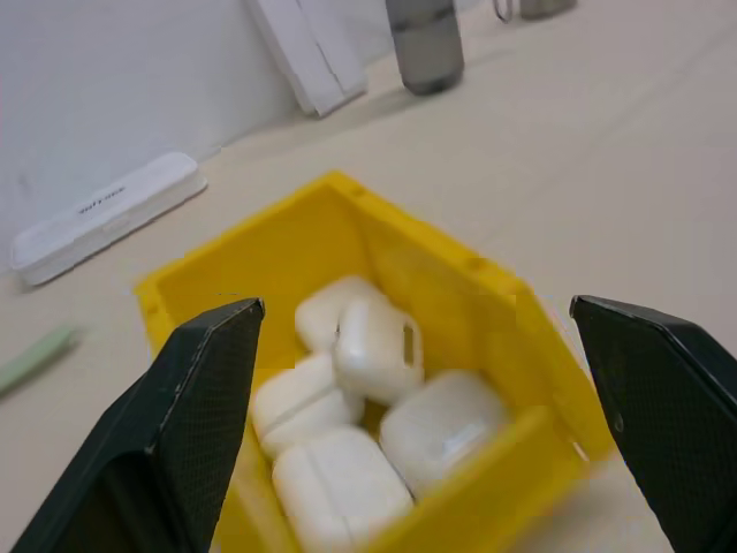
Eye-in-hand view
From the viewpoint of this photo, the spot at (x=613, y=358) is 8.3 centimetres away.
Between the spot at (x=699, y=451) and the spot at (x=434, y=263), the one that lies farther from the camera is the spot at (x=434, y=263).
In this photo, of the spot at (x=202, y=325) and the spot at (x=130, y=251), the more distant one is the spot at (x=130, y=251).
The spot at (x=303, y=471) is farther from the camera than the spot at (x=650, y=335) by 9.6 centimetres.
The spot at (x=303, y=471) and the spot at (x=613, y=358) sit about 12.5 centimetres from each other.
